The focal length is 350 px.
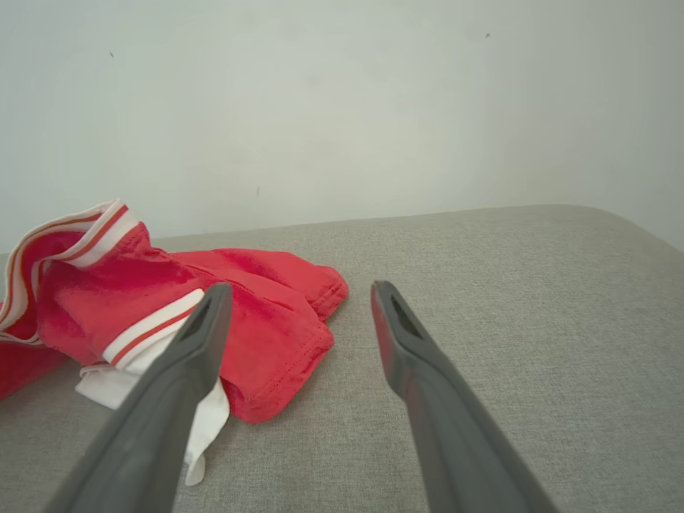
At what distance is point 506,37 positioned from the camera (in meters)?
0.53

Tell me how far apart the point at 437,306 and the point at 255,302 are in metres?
0.15

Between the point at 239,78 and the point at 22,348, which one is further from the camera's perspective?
the point at 239,78

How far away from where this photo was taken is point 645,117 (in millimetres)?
587

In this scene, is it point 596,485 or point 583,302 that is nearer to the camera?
point 596,485

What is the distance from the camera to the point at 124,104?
54.1 centimetres

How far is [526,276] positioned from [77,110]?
2.293 feet

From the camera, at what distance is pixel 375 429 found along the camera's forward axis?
0.21 metres

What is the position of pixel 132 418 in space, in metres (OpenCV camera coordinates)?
(-0.038, 0.030, 0.061)

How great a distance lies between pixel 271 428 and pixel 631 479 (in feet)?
0.64

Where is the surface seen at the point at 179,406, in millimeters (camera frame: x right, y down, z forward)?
(-33, 31, 69)

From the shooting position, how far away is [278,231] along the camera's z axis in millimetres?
458

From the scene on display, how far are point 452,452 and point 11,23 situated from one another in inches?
30.87

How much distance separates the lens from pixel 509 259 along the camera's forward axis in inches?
14.01

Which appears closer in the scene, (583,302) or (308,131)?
(583,302)

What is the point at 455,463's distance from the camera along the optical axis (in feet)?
0.20

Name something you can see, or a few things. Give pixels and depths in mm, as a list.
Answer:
- garment (142,307): 205 mm

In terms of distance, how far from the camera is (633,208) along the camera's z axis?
66.5cm
